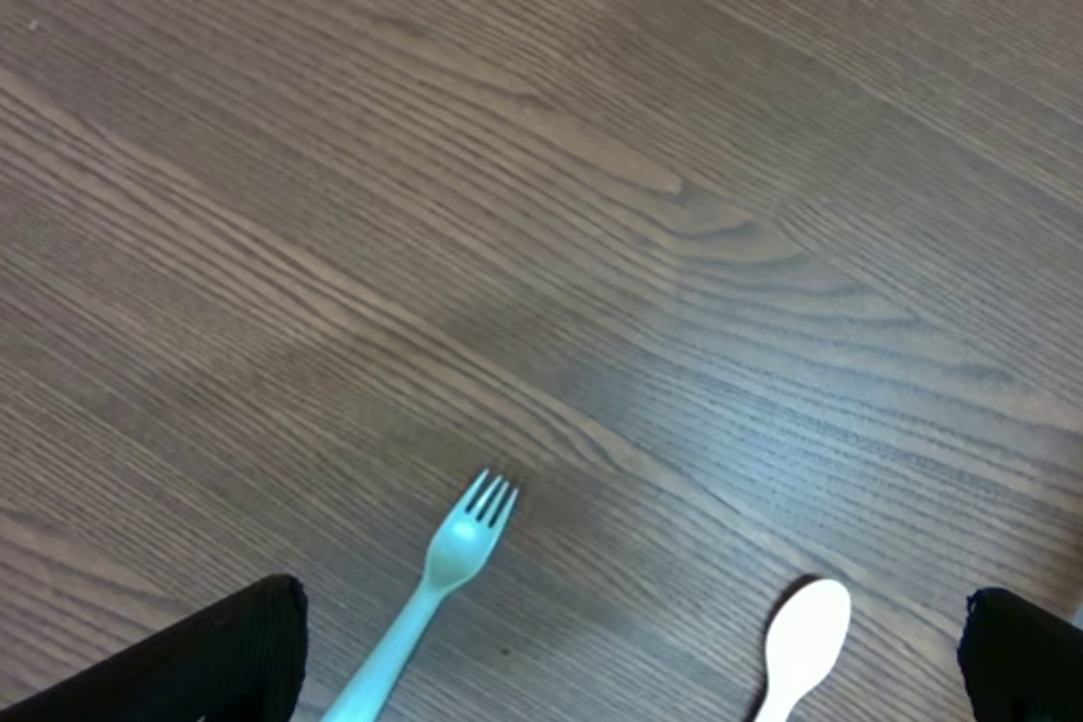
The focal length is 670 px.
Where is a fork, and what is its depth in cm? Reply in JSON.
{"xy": [469, 533], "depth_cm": 29.8}
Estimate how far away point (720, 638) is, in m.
0.306
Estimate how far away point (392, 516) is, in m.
0.303
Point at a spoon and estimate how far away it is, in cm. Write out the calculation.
Position in the image: (809, 628)
Endpoints: (765, 649), (822, 678)
Size in the image = √((822 − 765)² + (678 − 649)²) = 64 px
Actual size ≈ 2.9 cm
Depth = focal length × actual size / size in the image = 670 × 2.9 / 64 = 30.4 cm
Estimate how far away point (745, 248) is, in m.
0.325
